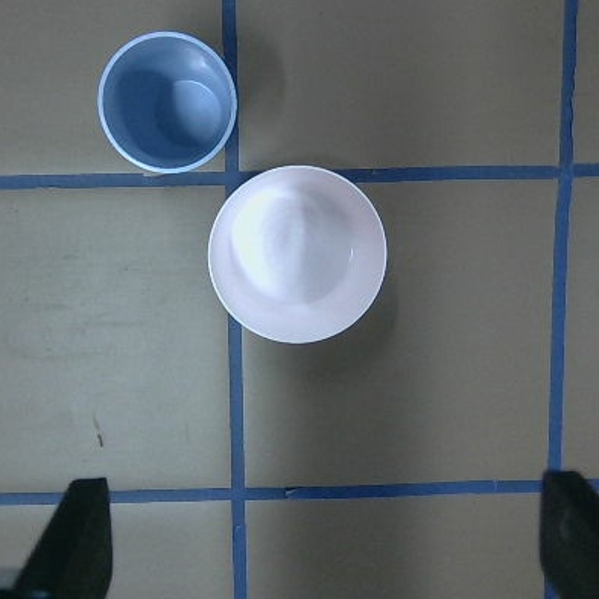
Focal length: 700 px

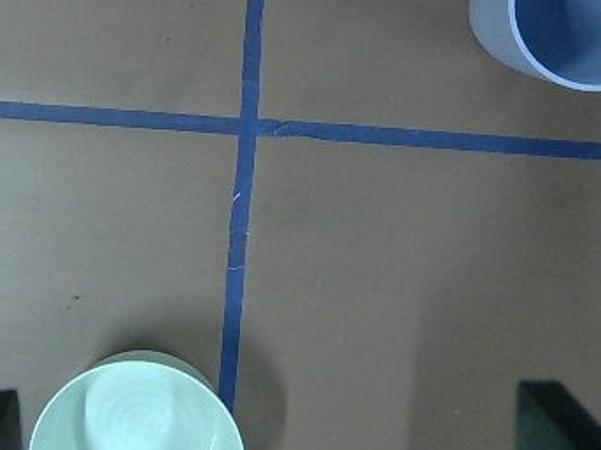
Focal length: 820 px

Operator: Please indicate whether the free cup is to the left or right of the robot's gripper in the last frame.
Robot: right
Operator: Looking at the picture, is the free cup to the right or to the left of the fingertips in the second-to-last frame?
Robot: left
